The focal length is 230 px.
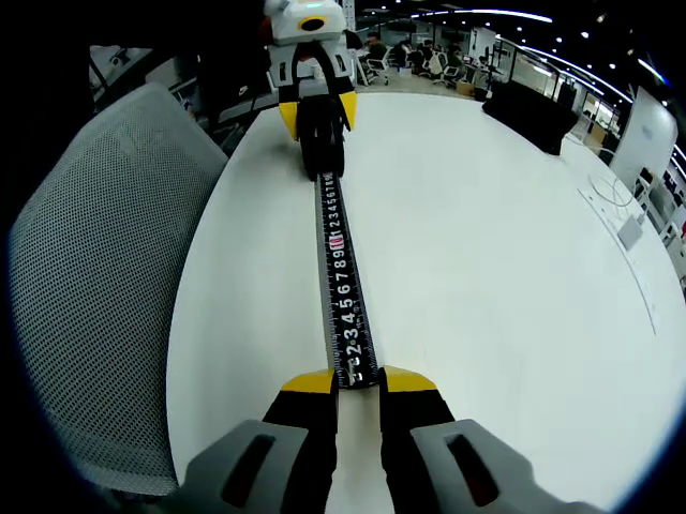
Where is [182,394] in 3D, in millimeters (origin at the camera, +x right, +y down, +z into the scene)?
(-124, 97, 112)

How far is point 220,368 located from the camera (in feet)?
0.414

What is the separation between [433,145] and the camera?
28.0 centimetres

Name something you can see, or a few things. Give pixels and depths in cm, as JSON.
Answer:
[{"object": "blade", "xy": [340, 269], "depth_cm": 15.6}]

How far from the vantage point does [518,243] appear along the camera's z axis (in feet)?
0.568

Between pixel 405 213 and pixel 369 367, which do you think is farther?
pixel 405 213

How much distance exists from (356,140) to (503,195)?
209mm

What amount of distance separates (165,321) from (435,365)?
0.785ft

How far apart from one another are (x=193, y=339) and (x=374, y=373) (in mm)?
137

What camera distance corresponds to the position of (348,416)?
0.110 meters

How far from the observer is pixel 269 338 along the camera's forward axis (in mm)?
139

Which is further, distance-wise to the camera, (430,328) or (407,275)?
(407,275)

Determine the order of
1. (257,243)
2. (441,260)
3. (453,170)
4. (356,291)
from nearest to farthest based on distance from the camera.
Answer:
(356,291) → (441,260) → (257,243) → (453,170)

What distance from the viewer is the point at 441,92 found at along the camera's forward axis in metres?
3.002

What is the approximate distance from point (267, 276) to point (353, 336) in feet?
0.270

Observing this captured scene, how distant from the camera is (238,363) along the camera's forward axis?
12.9cm

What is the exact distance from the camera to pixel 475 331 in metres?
0.133

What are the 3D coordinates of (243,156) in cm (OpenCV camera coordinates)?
(-16.6, -16.3, 29.6)
